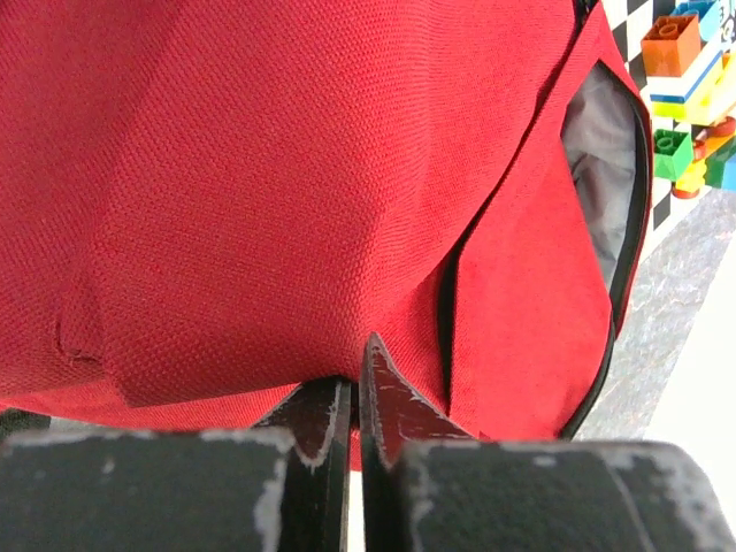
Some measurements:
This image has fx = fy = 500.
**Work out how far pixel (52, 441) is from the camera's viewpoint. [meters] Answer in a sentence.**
From the lens, pixel (52, 441) is about 0.033 meters away.

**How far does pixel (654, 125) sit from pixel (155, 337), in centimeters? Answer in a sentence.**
Between pixel (155, 337) and pixel (654, 125), the distance is 54.0 centimeters.

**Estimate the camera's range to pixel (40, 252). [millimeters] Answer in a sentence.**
Pixel (40, 252) lies at roughly 121 millimeters from the camera.

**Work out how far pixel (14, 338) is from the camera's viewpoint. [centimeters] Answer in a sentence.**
Measured from the camera, pixel (14, 338) is 12.3 centimeters away.

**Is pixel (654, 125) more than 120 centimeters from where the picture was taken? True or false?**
false

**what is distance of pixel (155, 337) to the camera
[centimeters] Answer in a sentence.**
Pixel (155, 337) is at a depth of 10.5 centimeters.

